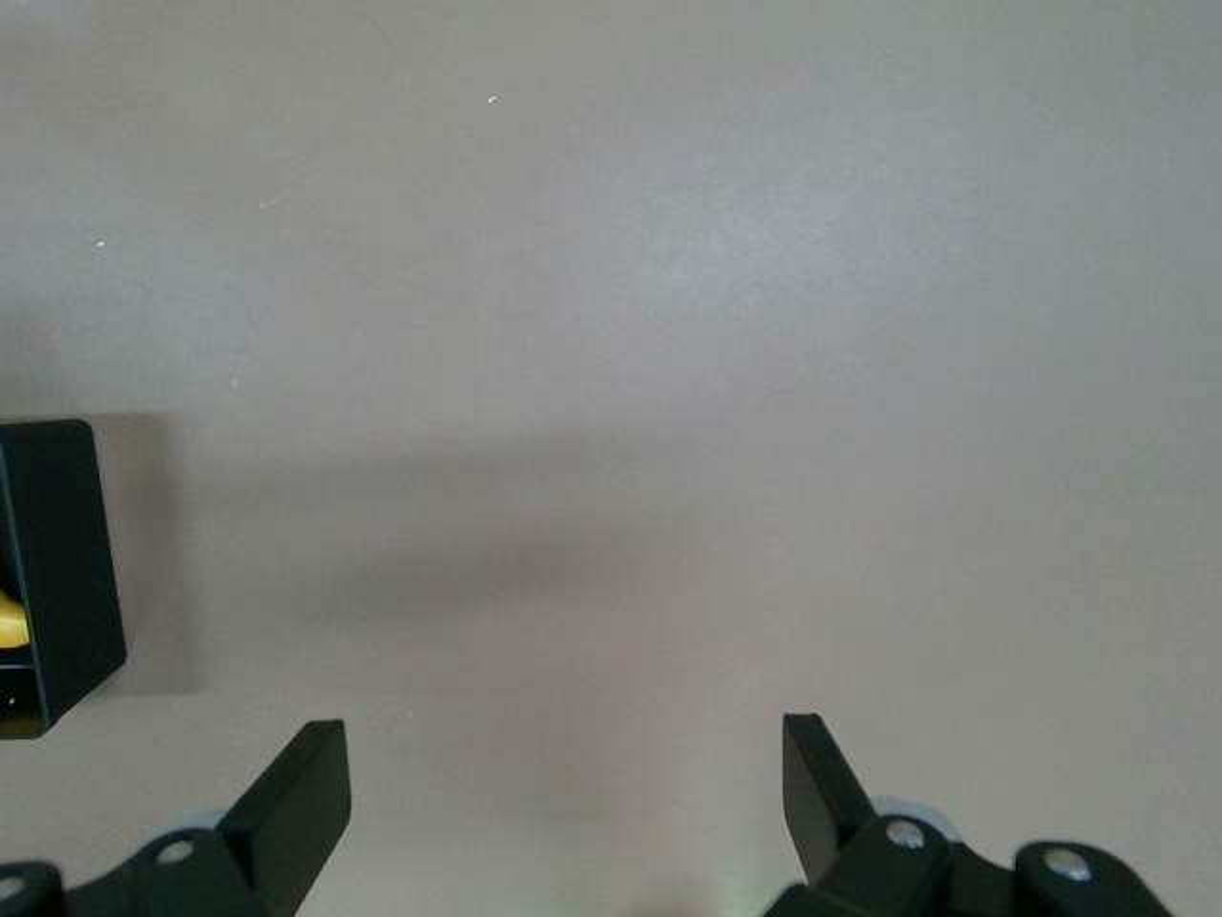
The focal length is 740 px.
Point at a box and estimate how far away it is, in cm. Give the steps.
Location: (58, 575)
Edge pixels: (63, 421), (63, 715)
Size in pixels = 715 − 421 = 294 px
Real size ≈ 22.8 cm
Distance from the camera = focal length × real size / size in pixels = 740 × 22.8 / 294 = 57.4 cm
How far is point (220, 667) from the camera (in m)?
0.658
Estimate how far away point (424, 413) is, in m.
0.609
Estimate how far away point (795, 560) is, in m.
0.616
